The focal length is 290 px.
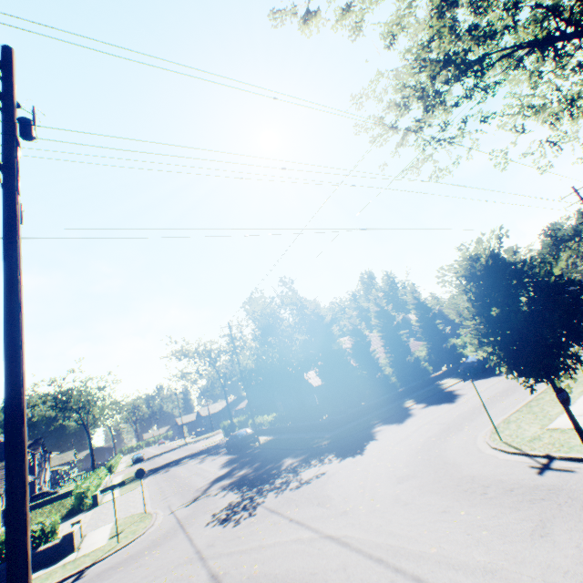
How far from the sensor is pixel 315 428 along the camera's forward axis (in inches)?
941

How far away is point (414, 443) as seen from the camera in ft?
42.5

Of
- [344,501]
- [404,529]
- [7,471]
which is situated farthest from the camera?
[344,501]

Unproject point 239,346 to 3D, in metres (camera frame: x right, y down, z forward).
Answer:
(-9.64, 10.14, 53.66)

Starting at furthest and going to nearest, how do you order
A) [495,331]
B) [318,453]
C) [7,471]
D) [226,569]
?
[318,453] → [495,331] → [226,569] → [7,471]

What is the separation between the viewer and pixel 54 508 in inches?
1192

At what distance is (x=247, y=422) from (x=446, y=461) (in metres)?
44.5

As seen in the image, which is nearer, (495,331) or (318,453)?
(495,331)

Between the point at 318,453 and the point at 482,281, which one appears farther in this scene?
the point at 318,453

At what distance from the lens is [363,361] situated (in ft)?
90.0

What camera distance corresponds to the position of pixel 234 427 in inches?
1882

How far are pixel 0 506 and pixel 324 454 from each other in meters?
36.0

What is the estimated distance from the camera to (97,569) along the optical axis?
10.7 m

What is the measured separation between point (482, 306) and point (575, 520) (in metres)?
5.02

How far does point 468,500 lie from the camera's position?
23.8 ft

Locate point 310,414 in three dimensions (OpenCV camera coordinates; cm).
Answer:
(159, 1042, 2478)

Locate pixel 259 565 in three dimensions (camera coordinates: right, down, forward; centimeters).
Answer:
(-83, 704, 749)

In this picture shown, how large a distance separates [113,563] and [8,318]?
12164 millimetres

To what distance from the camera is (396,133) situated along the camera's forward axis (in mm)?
18828

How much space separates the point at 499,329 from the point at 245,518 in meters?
11.0

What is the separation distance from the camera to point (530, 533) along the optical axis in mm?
5539

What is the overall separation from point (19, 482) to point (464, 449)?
1218 centimetres

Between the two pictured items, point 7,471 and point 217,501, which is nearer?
point 7,471
